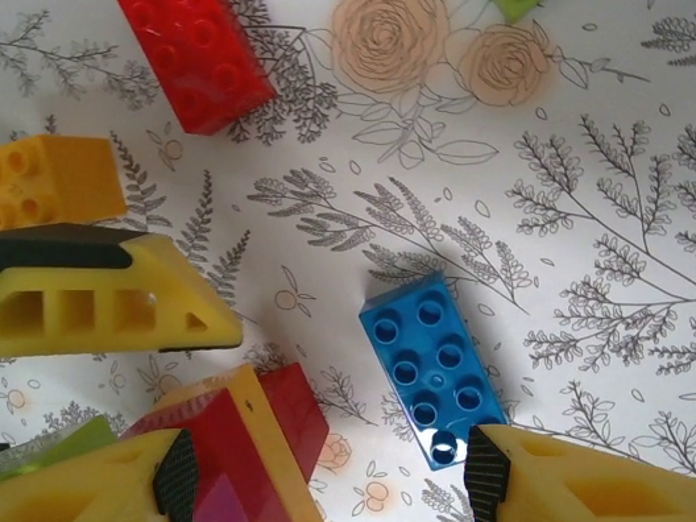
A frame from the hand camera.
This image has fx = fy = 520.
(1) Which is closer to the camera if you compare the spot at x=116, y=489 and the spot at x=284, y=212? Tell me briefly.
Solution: It's the spot at x=116, y=489.
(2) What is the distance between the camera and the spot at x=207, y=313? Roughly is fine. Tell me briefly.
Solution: Around 13 cm.
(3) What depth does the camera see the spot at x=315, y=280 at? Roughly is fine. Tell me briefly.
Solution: Approximately 20 cm.
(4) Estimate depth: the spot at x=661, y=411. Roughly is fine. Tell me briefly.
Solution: Roughly 19 cm.
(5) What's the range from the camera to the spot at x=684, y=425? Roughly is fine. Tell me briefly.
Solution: Maybe 19 cm.
